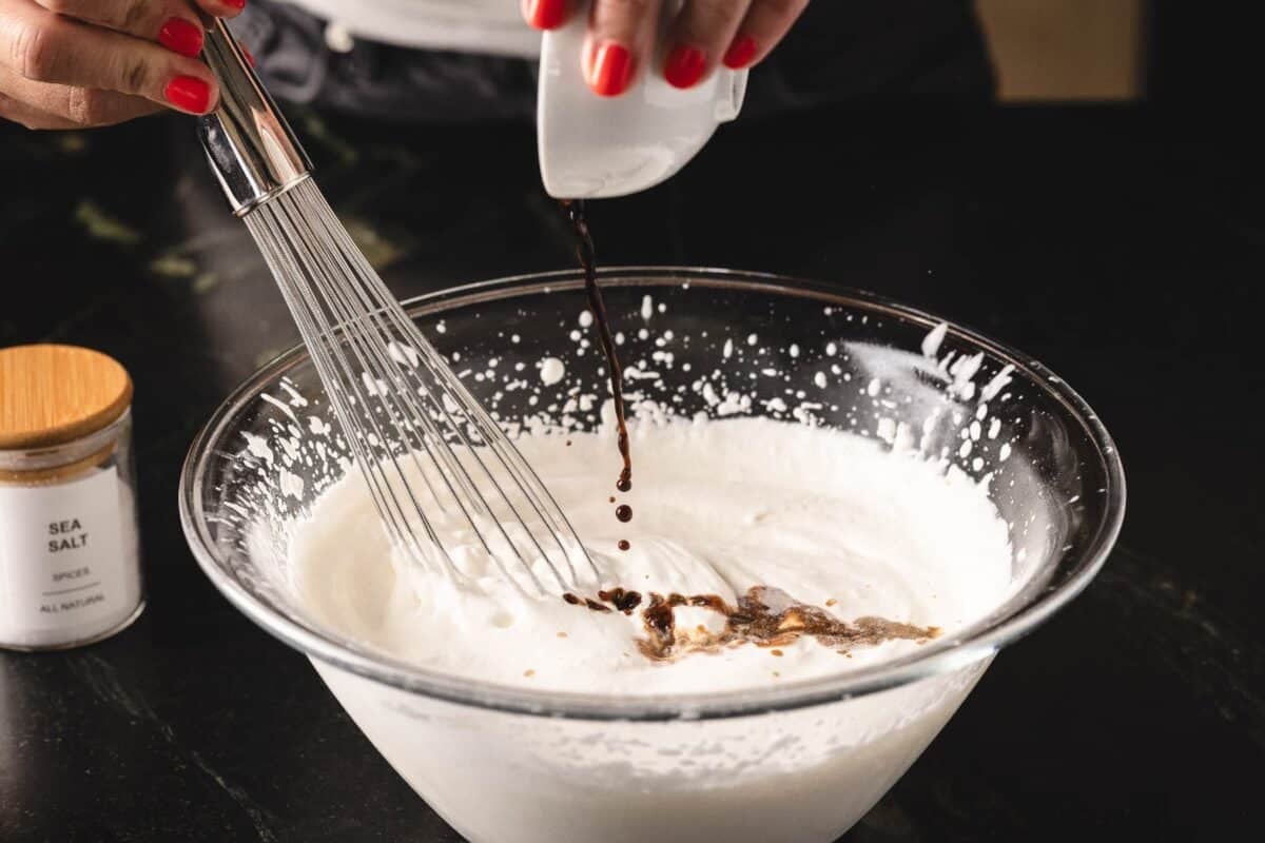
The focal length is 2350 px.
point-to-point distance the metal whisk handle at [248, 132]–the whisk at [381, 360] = 7.4 cm
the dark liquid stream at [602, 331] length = 8.1 cm
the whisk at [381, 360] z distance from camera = 64.9 cm
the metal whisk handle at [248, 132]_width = 2.2 cm
